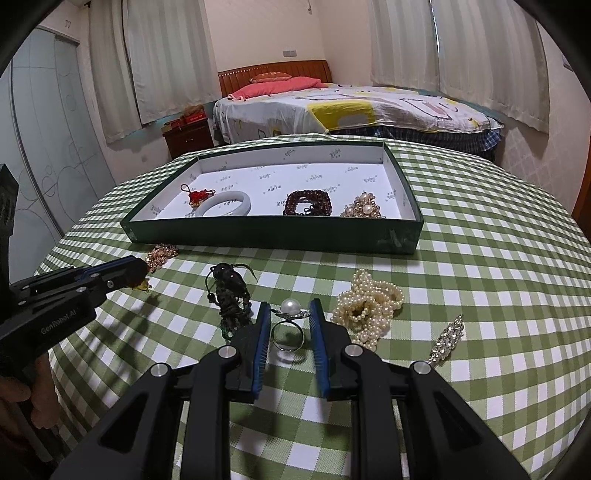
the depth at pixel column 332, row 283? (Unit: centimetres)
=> 16.4 cm
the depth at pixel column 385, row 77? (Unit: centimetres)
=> 145.0 cm
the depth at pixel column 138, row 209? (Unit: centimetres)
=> 25.8 cm
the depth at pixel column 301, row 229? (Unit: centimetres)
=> 17.7 cm
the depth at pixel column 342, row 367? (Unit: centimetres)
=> 6.9 cm
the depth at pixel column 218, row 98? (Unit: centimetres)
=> 190.3 cm
